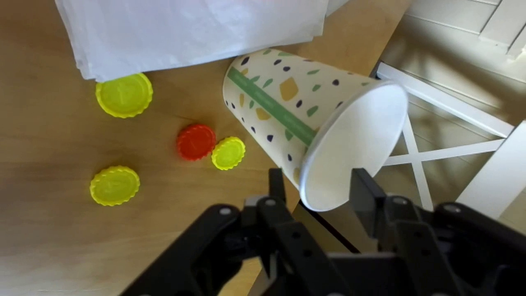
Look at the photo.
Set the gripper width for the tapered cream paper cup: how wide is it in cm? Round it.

Approximately 7 centimetres.

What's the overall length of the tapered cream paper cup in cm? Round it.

Estimated 11 centimetres.

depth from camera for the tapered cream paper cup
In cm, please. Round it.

It's about 15 centimetres away.

